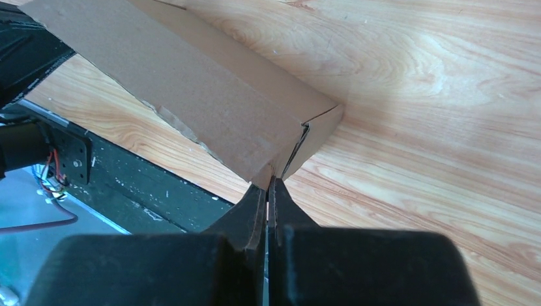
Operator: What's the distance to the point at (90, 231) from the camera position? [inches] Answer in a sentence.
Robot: It's about 17.0 inches away.
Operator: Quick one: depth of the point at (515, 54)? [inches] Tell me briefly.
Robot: 6.9 inches.
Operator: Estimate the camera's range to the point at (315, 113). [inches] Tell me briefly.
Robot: Close to 6.8 inches.
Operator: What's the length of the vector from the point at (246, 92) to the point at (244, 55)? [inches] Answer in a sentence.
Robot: My estimate is 2.9 inches.
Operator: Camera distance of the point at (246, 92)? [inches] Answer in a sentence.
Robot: The point at (246, 92) sits about 6.1 inches away.
